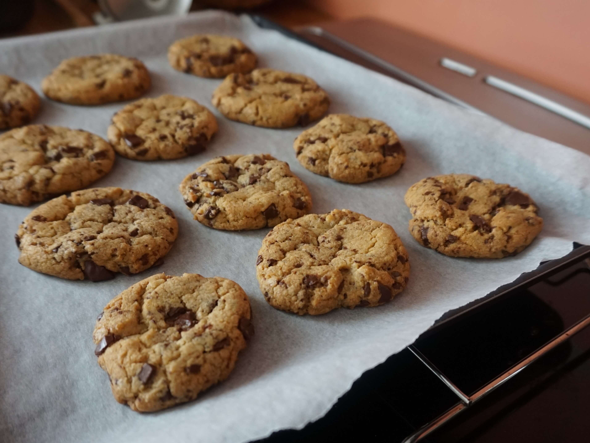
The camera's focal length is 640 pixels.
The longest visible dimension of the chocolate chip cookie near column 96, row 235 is 0.083 m.
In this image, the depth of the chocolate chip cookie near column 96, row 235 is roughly 0.330 m.
